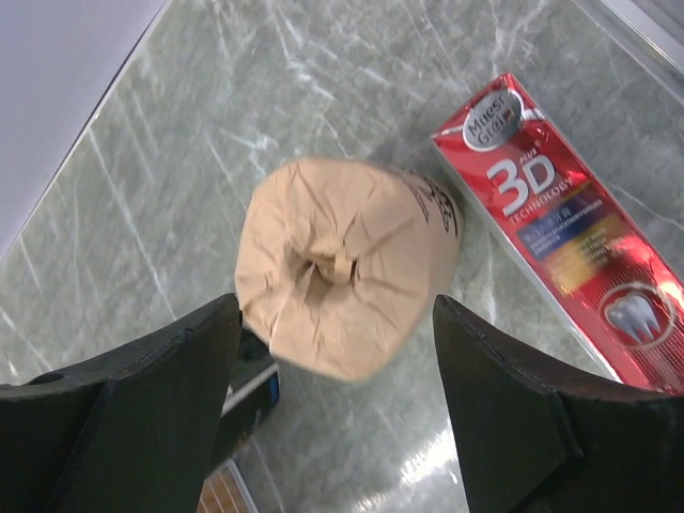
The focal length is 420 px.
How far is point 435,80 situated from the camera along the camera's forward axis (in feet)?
0.912

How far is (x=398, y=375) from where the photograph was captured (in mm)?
310

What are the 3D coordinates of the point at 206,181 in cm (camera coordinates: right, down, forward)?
(-12.0, -6.1, 34.8)

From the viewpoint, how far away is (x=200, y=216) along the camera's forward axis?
13.95 inches

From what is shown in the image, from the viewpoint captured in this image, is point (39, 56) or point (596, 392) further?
point (39, 56)

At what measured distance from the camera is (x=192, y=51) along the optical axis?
0.339 metres

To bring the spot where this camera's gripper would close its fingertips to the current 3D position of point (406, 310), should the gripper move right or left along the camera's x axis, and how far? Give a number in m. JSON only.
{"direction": "right", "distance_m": 0.030}

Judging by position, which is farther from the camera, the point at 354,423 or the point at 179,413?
the point at 354,423

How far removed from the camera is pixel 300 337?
20.5cm

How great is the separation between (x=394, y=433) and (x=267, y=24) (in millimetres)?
324

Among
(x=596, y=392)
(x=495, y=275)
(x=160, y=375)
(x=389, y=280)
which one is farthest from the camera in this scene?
(x=495, y=275)

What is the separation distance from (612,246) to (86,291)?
0.445m

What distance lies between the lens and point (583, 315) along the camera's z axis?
0.743 feet

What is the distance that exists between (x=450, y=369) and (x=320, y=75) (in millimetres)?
251

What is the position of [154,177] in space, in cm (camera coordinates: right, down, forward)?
(-17.2, -6.7, 36.7)

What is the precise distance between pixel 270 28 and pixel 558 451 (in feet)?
1.101

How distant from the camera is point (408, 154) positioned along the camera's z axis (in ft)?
0.949

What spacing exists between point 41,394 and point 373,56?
0.938 feet

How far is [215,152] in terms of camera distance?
1.124 feet

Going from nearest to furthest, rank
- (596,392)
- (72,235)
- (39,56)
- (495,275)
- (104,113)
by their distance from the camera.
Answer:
(596,392) → (495,275) → (39,56) → (104,113) → (72,235)

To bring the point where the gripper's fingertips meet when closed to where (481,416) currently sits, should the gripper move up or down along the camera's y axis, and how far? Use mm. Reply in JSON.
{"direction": "down", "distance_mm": 18}

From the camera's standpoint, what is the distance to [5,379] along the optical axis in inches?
18.50

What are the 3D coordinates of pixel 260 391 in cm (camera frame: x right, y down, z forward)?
(-6.8, 10.4, 31.7)

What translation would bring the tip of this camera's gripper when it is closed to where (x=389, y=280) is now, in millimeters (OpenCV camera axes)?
(22, -7, 35)

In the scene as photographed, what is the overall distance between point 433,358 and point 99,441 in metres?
0.256

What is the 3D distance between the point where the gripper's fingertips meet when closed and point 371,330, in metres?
0.046

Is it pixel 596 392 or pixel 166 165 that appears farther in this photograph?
pixel 166 165
